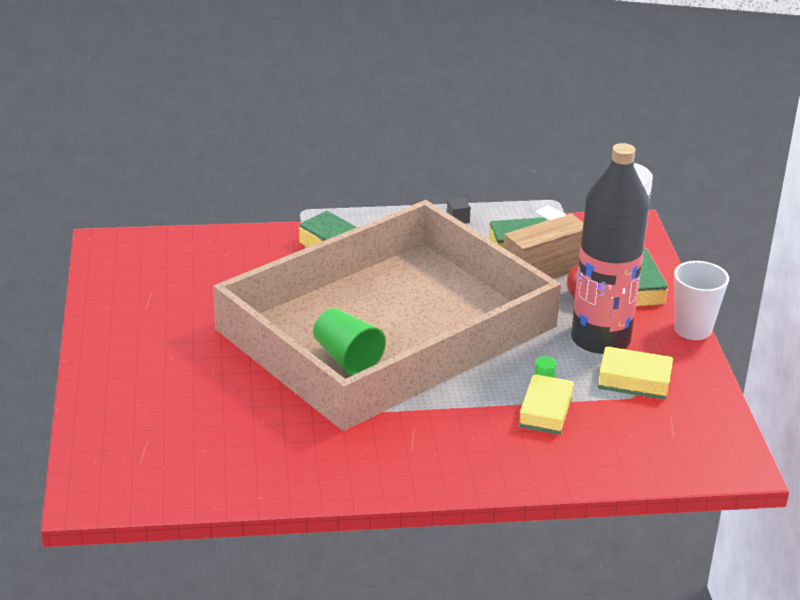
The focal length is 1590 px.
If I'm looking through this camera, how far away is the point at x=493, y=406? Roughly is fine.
Around 7 ft.
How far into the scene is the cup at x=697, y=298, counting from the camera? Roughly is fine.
I'd say 7 ft.
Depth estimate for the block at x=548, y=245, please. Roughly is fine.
It's about 8 ft away.
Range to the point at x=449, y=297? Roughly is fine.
8 ft.
